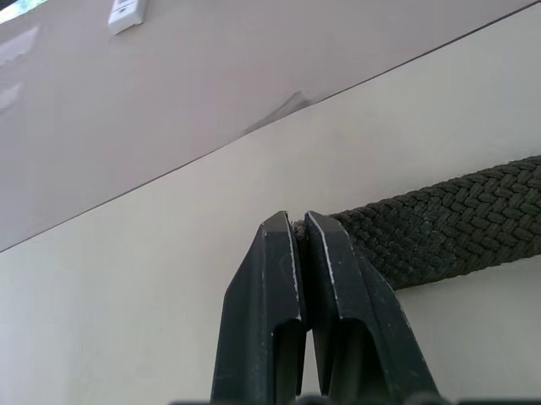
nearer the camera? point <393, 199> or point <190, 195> point <393, 199>
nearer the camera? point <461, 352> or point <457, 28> point <461, 352>
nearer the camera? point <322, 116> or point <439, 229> point <439, 229>
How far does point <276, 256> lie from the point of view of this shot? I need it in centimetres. 7 centimeters
